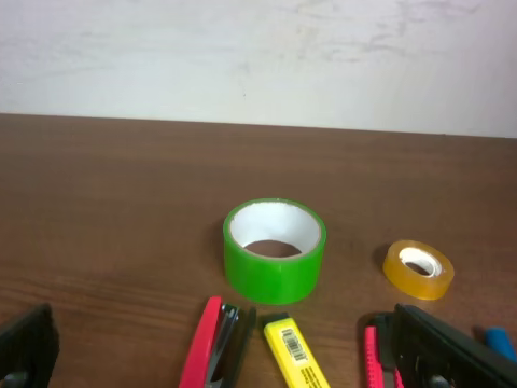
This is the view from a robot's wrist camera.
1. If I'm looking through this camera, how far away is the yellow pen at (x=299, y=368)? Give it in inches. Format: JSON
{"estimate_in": 9.2}
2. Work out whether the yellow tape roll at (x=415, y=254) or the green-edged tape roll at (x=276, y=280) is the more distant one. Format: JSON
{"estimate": "yellow tape roll"}
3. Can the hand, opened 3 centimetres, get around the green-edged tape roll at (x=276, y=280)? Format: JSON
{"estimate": false}
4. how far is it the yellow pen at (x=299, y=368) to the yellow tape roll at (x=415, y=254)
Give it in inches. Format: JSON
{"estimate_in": 6.5}
